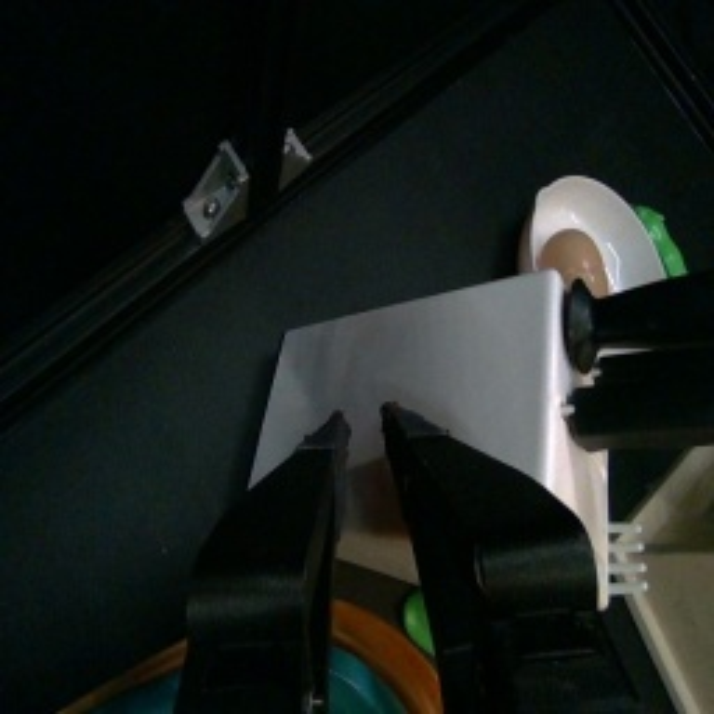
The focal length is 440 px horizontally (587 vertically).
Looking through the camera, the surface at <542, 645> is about 68 mm away.
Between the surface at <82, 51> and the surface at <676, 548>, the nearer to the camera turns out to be the surface at <82, 51>.
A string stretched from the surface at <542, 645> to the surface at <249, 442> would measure 169 mm.
